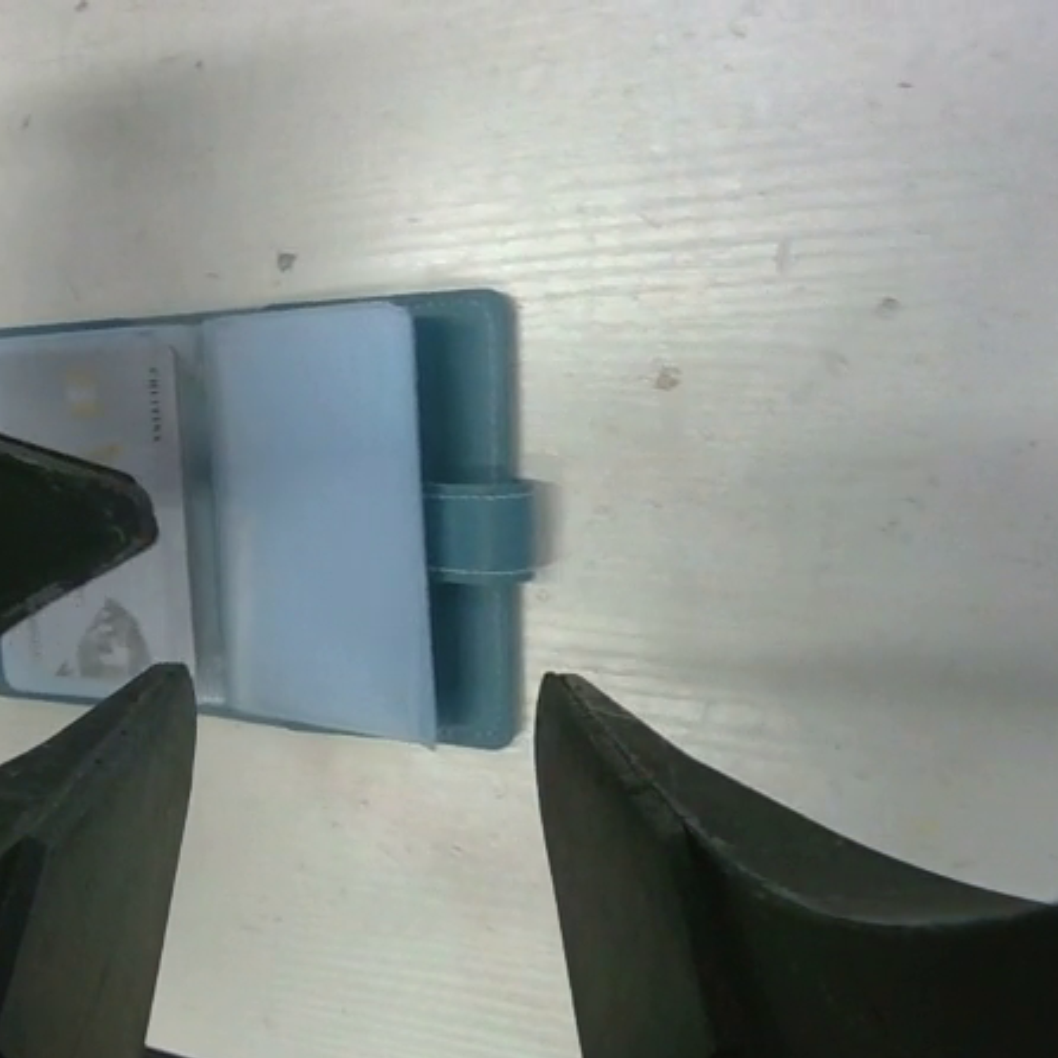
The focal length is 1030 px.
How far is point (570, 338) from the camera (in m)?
0.223
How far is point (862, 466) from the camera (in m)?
0.204
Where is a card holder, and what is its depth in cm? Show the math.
Location: (309, 421)
Endpoints: (234, 314), (268, 719)
Apparent size = √((268 − 234)² + (719 − 314)²) = 406 px
Actual size ≈ 9.7 cm
Depth = focal length × actual size / apparent size = 1030 × 9.7 / 406 = 24.6 cm
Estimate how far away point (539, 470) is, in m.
0.230
